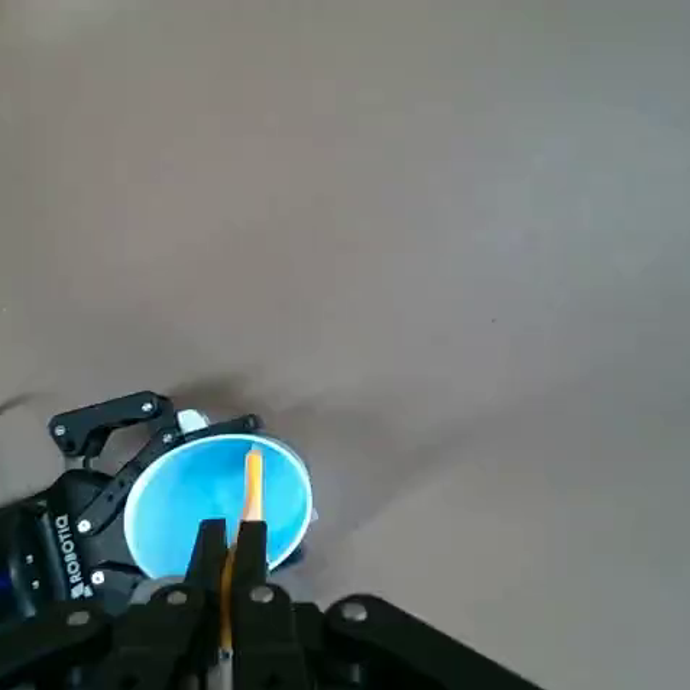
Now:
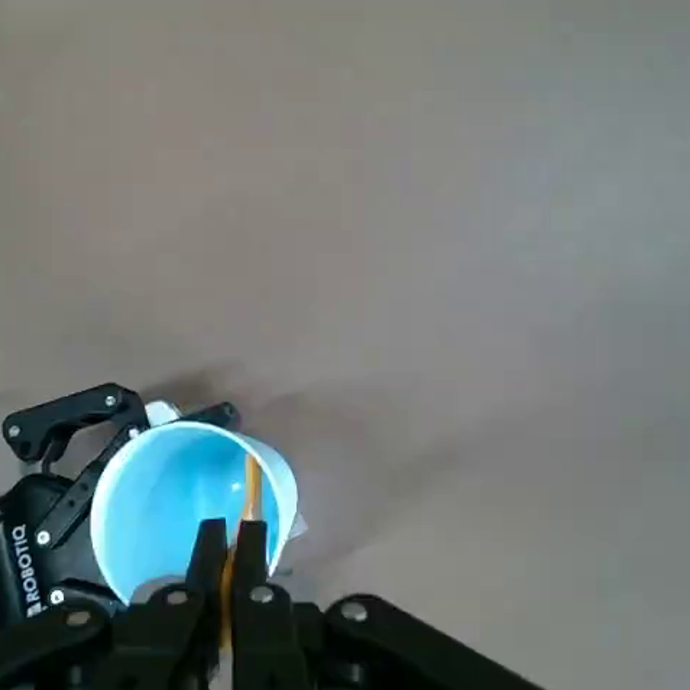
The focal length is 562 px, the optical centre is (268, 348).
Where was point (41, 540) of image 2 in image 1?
[82, 528]
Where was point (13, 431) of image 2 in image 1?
[60, 430]
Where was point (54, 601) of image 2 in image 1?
[95, 581]
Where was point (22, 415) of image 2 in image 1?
[67, 416]
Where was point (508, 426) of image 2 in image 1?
[505, 426]
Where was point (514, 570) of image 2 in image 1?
[509, 557]
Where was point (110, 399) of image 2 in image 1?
[146, 406]
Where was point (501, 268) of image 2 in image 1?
[499, 280]
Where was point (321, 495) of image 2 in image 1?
[333, 488]
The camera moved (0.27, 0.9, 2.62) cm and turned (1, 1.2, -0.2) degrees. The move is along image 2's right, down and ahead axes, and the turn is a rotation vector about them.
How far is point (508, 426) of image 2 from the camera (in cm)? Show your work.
Match in image 1: (505, 426)
Lens distortion: small
Without the rotation = (505, 426) rotated by (-1, -1.2, 0.2) degrees = (492, 436)
Disparity in x = 492 − 508 = -16 px
Pixels from centre = 492 − 268 = 224 px
Depth = (focal length × move right − pixels from centre × move ahead) ÷ disparity = (562 × 0.27 − 224 × 2.62) ÷ (-16) = (151.74 − 586.88) ÷ (-16) = -435.14 ÷ (-16) = 27.2 cm
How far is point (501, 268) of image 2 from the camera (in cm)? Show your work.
Match in image 1: (499, 280)
Lens distortion: small
Without the rotation = (499, 280) rotated by (-1, -1.2, 0.2) degrees = (485, 291)
Disparity in y = 291 − 268 = 23 px
Pixels from centre = 291 − 348 = -57 px
Depth = (focal length × move down − pixels from centre × move ahead) ÷ disparity = (562 × 0.9 − (-57) × 2.62) ÷ 23 = (505.8 − (-149.34)) ÷ 23 = 655.14 ÷ 23 = 28.5 cm
